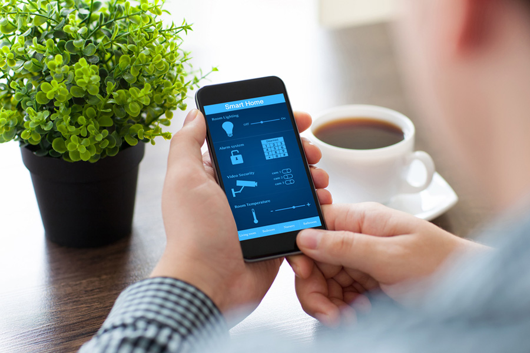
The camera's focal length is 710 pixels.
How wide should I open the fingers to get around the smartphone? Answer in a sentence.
I'd put it at 74 millimeters.
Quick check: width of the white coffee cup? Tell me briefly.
88 millimeters, roughly.
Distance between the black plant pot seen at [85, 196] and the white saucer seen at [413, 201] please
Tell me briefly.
roughly 299 millimeters
